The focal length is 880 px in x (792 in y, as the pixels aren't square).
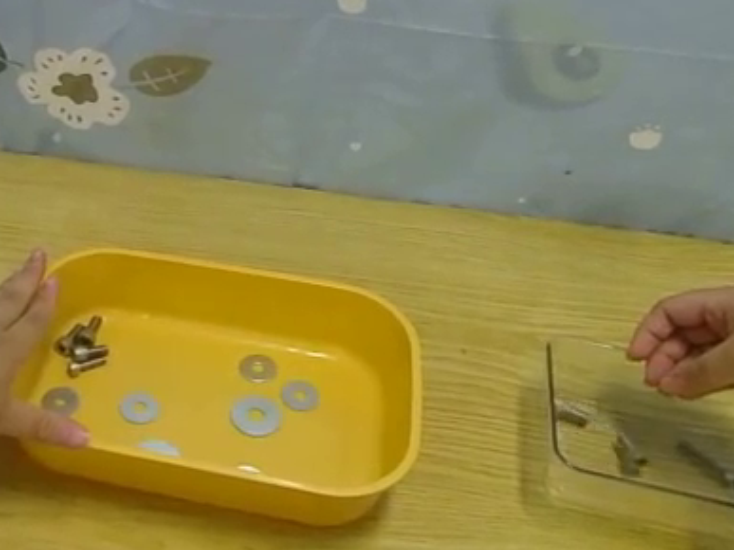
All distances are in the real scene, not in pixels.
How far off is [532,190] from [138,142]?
32.3 cm

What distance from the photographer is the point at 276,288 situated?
0.646m

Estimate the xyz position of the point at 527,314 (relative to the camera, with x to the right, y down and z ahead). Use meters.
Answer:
(0.110, 0.029, 0.691)

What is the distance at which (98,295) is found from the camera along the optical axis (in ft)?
1.987

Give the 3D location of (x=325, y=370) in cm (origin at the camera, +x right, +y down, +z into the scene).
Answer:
(-2.9, 6.9, 61.0)

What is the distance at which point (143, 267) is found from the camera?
62.1cm

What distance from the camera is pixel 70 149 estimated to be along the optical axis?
72.8 cm

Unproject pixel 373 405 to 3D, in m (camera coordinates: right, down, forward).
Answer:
(0.002, 0.091, 0.598)

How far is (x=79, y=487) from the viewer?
0.515 meters

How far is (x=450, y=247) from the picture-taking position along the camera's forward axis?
732 mm

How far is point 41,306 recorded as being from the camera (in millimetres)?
523

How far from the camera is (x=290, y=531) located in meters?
0.532

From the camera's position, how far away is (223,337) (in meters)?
0.617
